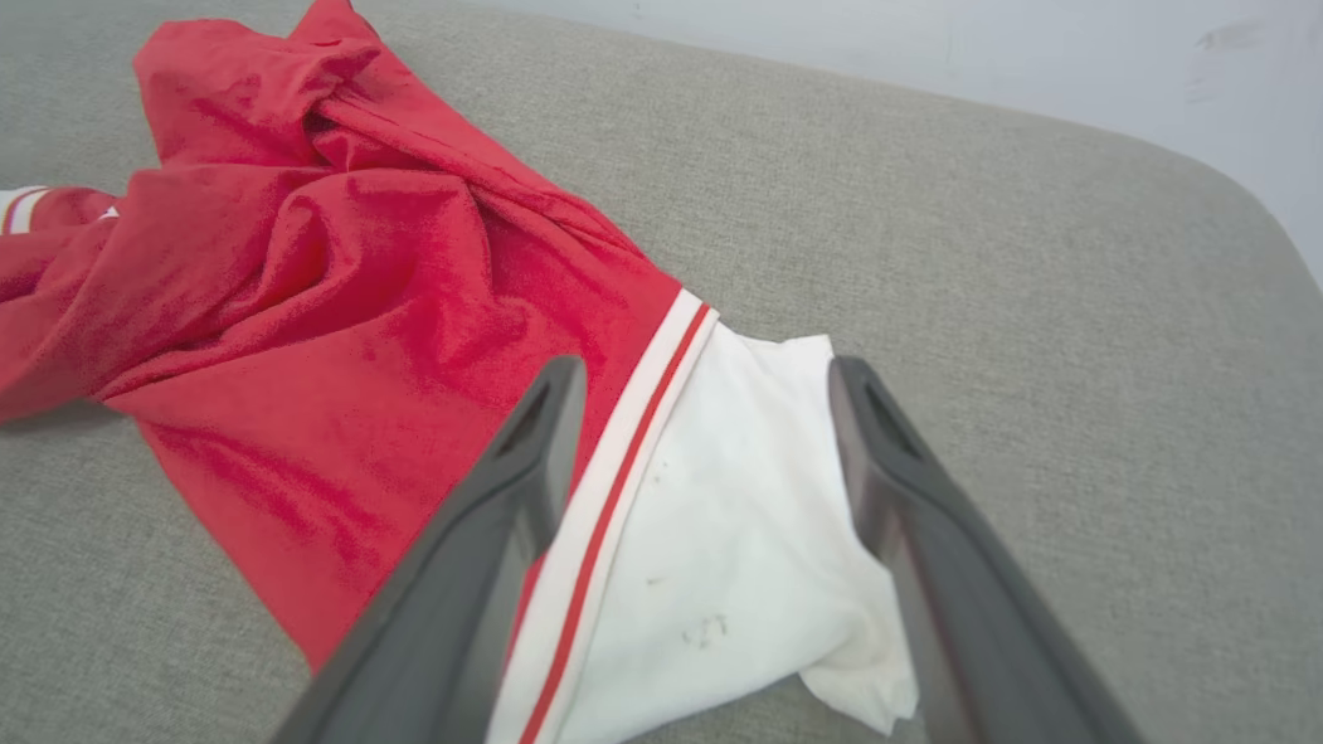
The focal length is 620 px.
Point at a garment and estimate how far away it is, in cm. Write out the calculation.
Pixel: (317, 298)
Edges: (290, 635), (562, 190)
Size in the image = √((562 − 290)² + (635 − 190)²) = 522 px
Physical size ≈ 17.4 cm
Depth = focal length × physical size / size in the image = 620 × 17.4 / 522 = 20.7 cm
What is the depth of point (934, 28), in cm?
50.4
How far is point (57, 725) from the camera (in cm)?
15.9
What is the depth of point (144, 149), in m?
0.279
